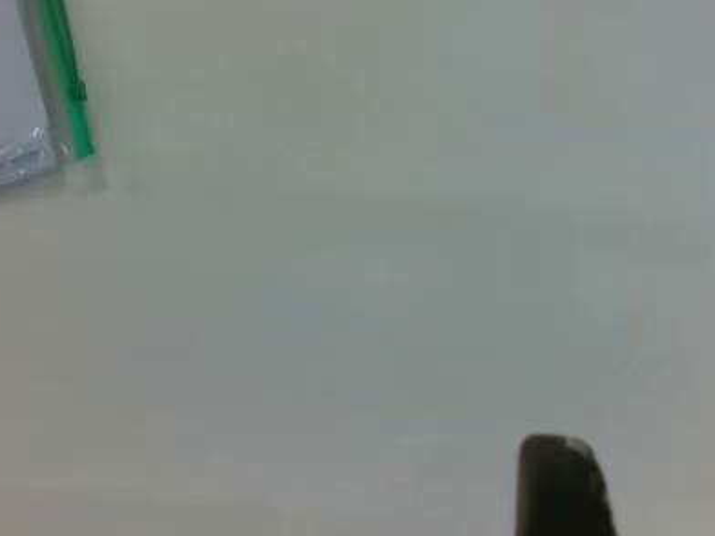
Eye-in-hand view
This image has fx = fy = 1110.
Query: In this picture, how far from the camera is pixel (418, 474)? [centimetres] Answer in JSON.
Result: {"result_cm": 47.9}
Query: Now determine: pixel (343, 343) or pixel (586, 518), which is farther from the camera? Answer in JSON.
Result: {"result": "pixel (343, 343)"}
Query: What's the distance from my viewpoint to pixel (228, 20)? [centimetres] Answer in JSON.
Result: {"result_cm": 59.4}
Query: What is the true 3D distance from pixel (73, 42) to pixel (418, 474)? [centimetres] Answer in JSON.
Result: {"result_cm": 29.1}
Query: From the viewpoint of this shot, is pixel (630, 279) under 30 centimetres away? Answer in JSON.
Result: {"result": false}
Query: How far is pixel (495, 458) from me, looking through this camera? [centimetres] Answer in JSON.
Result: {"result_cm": 48.3}
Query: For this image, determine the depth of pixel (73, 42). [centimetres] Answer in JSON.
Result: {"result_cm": 58.3}
